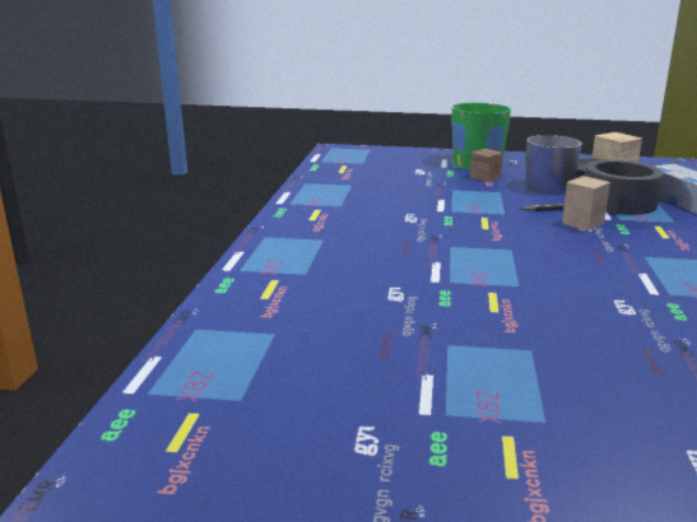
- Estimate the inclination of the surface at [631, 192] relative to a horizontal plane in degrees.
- 90 degrees
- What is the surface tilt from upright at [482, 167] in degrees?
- 1 degree
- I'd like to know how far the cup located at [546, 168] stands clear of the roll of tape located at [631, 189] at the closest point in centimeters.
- 1.7 centimeters
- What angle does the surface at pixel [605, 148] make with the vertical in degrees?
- 0 degrees
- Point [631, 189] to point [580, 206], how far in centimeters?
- 9.5 centimeters
